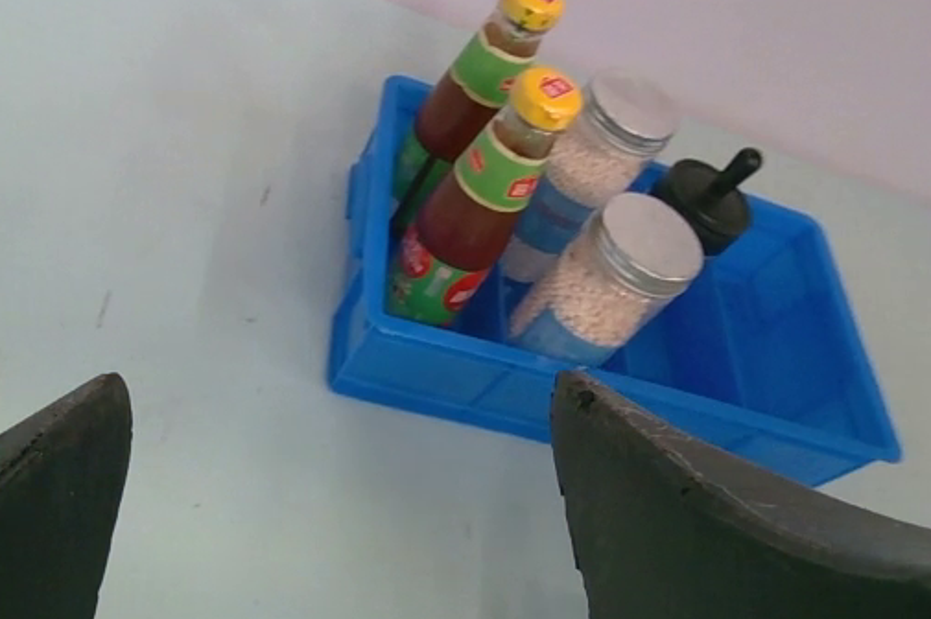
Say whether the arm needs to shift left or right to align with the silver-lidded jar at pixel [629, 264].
right
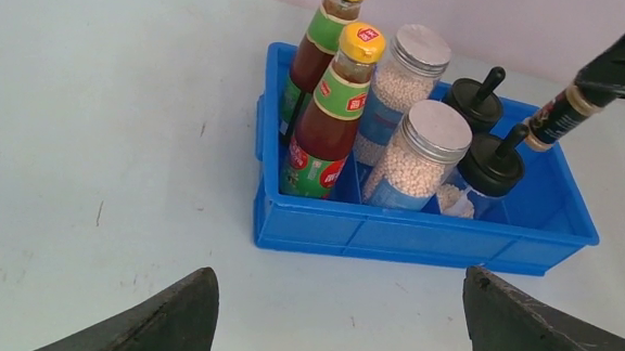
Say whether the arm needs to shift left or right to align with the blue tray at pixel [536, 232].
right
